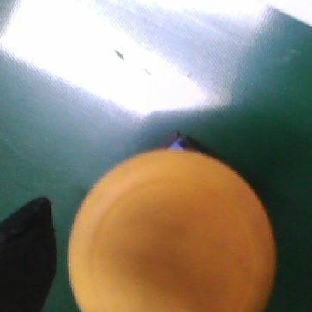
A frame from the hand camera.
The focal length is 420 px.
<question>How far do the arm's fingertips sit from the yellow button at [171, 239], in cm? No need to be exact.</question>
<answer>approximately 3 cm</answer>
